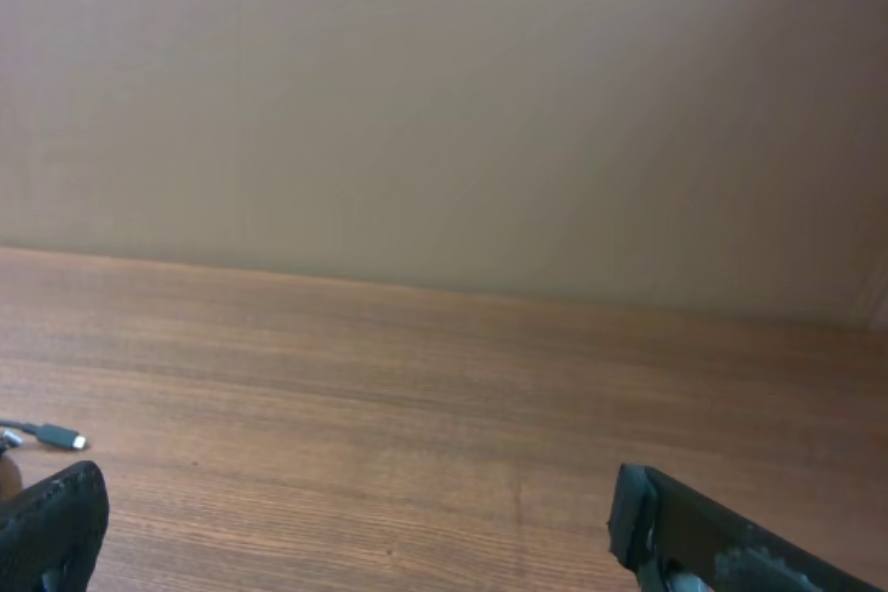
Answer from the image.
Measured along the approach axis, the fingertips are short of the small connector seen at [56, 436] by 21.3 centimetres.
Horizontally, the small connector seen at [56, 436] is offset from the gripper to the left.
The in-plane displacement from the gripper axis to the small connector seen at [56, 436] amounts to 21.3 centimetres left and 16.6 centimetres down.
